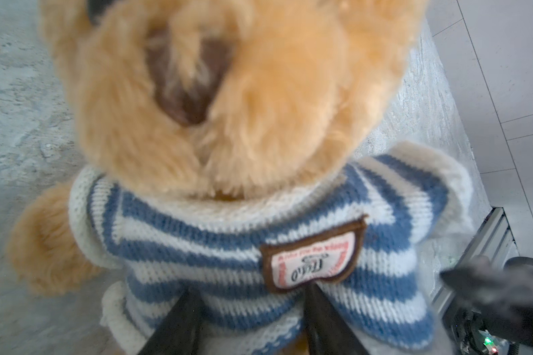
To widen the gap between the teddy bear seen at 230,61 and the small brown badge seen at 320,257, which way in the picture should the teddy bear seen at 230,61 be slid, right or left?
left
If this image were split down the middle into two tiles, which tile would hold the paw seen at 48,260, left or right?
left
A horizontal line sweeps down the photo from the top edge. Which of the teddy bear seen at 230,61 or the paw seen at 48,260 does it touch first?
the teddy bear
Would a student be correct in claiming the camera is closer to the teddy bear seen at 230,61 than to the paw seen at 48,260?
yes
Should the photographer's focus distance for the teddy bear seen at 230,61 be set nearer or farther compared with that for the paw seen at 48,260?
nearer
